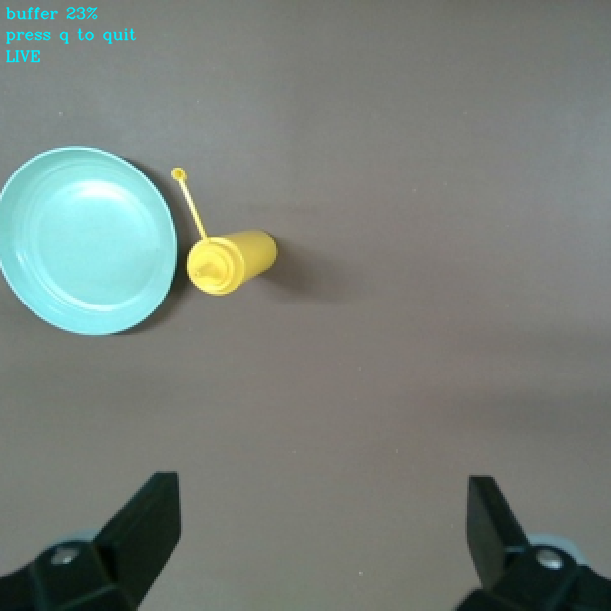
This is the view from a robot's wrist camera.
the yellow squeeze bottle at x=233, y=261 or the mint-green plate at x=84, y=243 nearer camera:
The yellow squeeze bottle.
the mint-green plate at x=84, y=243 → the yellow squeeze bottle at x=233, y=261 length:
24.3 cm.
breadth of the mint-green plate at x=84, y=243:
19.9 cm.
